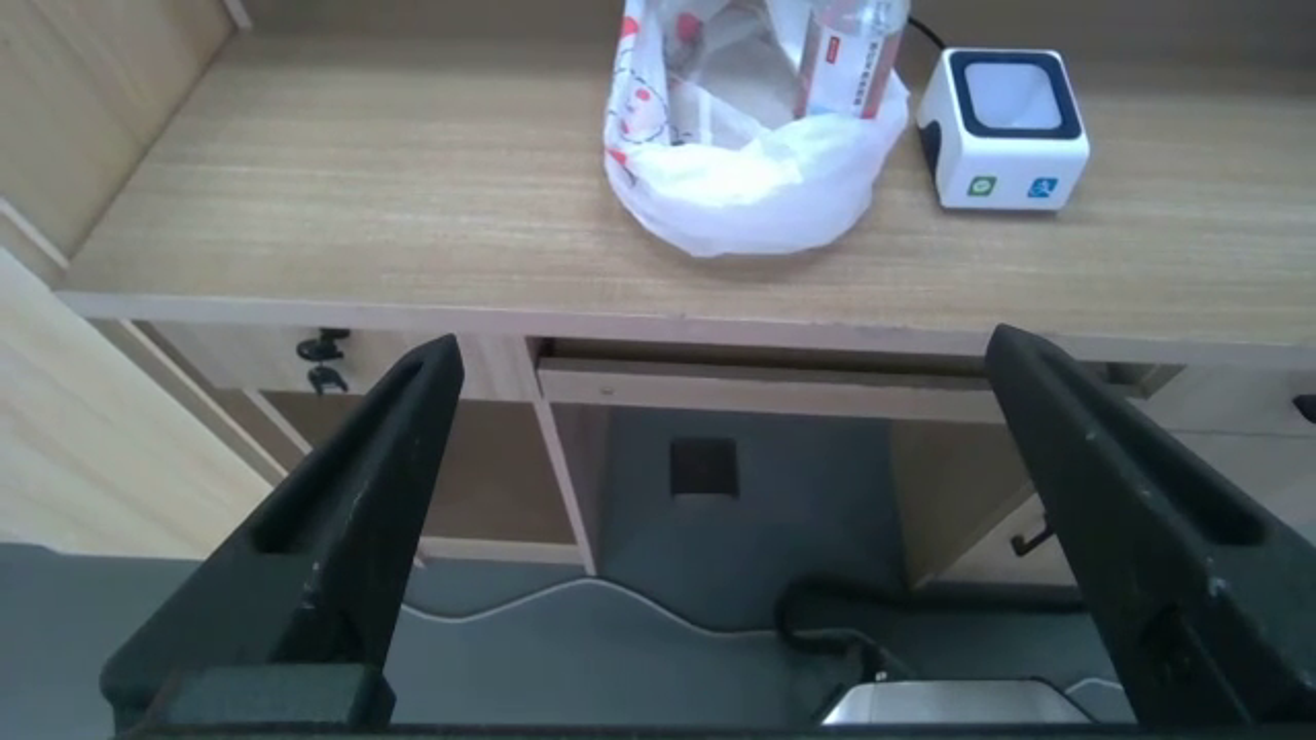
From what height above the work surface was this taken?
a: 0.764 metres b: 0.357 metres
b: 0.357 metres
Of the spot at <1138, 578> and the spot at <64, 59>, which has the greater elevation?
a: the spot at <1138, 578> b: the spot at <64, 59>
a: the spot at <1138, 578>
